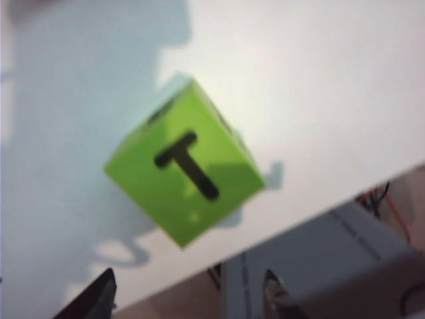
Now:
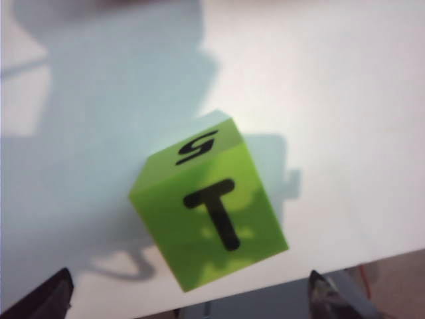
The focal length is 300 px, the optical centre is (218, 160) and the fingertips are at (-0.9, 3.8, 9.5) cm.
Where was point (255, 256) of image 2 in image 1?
[236, 199]
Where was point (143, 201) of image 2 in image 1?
[118, 172]
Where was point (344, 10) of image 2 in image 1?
out of view
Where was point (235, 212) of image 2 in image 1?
[205, 161]
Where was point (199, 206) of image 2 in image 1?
[170, 163]
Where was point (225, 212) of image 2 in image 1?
[196, 165]
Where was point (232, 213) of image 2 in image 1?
[203, 164]
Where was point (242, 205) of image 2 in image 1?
[210, 153]
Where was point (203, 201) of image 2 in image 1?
[172, 157]
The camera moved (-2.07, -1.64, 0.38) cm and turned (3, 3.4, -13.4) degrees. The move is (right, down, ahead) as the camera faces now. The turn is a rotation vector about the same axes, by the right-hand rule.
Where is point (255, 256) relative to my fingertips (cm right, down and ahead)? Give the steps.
Same point in image 1: (236, 199)
Lens distortion: small
With the camera's turn undone = (236, 199) rotated by (-3, -3.4, 13.4) degrees = (207, 216)
Shift in x = 207 - 255 = -48 px
Pixels from centre = 207 - 218 = -11 px
Depth = (focal length * move right - pixels from centre * move ahead) / shift = (300 * (-2.07) - (-11) * 0.38) / (-48) = (-621 - (-4.18)) / (-48) = -616.82 / (-48) = 12.9 cm
Right of the camera = (x - centre x) * depth / focal length = (255 - 218) * 12.9 / 300 = 1.6 cm
Down from the camera = (y - centre y) * depth / focal length = (256 - 160) * 12.9 / 300 = 4.1 cm
Offset = (right, down, depth) - fingertips = (1.6, 4.1, 12.9) - (-0.9, 3.8, 9.5) = (2.5, 0.3, 3.4) cm
Between the fingers? no
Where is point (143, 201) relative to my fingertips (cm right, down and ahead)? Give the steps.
Same point in image 1: (118, 172)
Lens distortion: small
With the camera's turn undone = (118, 172) rotated by (-3, -3.4, 13.4) degrees = (96, 162)
Shift in x = 96 - 143 = -47 px
Pixels from centre = 96 - 218 = -122 px
Depth = (focal length * move right - pixels from centre * move ahead) / shift = (300 * (-2.07) - (-122) * 0.38) / (-47) = (-621 - (-46.36)) / (-47) = -574.64 / (-47) = 12.2 cm
Right of the camera = (x - centre x) * depth / focal length = (143 - 218) * 12.2 / 300 = -3.0 cm
Down from the camera = (y - centre y) * depth / focal length = (201 - 160) * 12.2 / 300 = 1.7 cm
Offset = (right, down, depth) - fingertips = (-3.0, 1.7, 12.2) - (-0.9, 3.8, 9.5) = (-2.1, -2.1, 2.7) cm
Between the fingers? no
